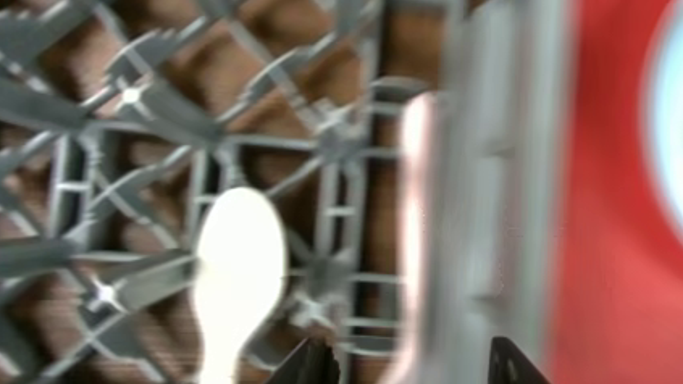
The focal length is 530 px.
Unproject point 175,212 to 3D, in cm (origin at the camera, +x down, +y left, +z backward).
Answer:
(0.8, 6.7, -22.7)

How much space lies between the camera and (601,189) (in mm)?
233

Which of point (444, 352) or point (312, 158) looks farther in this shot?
point (312, 158)

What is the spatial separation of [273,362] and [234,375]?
0.029m

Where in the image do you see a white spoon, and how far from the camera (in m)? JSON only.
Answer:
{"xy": [233, 289], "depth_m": 0.195}

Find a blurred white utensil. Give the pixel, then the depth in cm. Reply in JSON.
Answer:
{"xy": [415, 194], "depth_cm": 21.0}

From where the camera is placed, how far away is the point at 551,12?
136mm

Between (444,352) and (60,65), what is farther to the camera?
(60,65)

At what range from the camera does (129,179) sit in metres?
0.203

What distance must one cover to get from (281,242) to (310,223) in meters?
0.029

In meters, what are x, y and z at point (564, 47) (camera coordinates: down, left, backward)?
(-0.039, -0.061, -0.135)

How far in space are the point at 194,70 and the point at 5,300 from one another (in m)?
0.115

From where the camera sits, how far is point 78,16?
226mm

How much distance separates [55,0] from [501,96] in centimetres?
18.8

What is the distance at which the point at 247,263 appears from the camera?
0.195 meters

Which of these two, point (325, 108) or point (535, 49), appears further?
point (325, 108)

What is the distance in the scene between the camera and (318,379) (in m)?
0.083

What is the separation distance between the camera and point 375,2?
22.2 centimetres

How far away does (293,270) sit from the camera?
219mm
